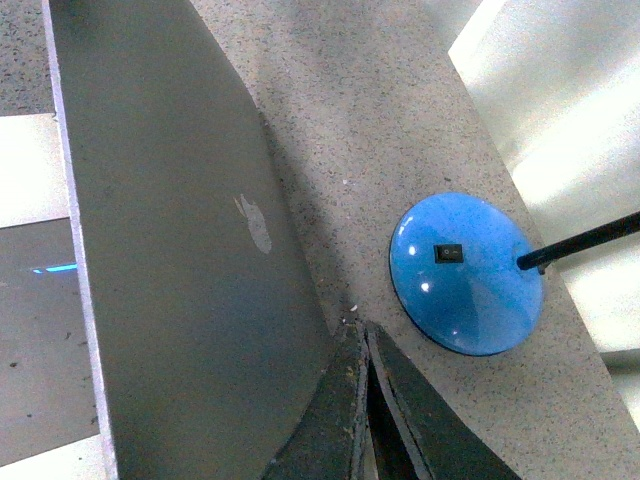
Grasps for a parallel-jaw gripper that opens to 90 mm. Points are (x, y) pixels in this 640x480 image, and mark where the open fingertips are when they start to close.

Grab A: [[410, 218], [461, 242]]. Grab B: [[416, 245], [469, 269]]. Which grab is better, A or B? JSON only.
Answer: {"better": "B", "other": "slips"}

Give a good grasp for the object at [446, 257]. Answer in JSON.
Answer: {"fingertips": [[441, 235], [446, 279]]}

